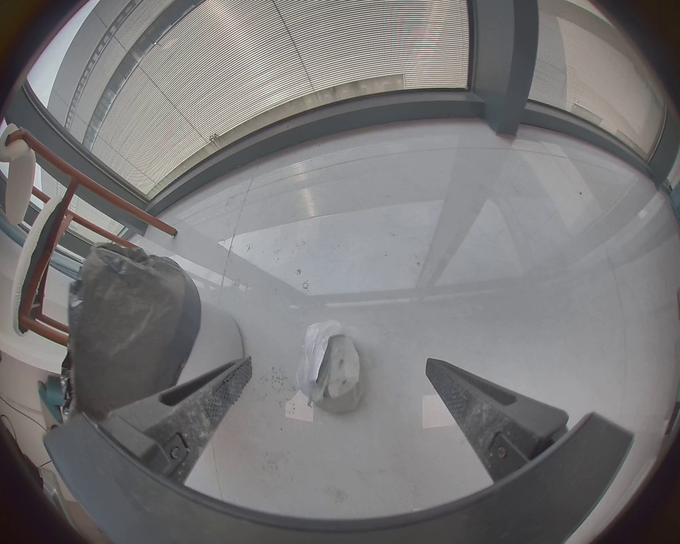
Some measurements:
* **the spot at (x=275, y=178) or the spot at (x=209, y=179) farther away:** the spot at (x=209, y=179)
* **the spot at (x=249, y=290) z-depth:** 308 mm
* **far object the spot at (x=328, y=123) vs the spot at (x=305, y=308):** the spot at (x=328, y=123)
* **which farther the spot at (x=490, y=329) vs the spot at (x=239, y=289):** the spot at (x=239, y=289)
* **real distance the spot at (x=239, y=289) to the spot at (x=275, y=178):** 270 mm
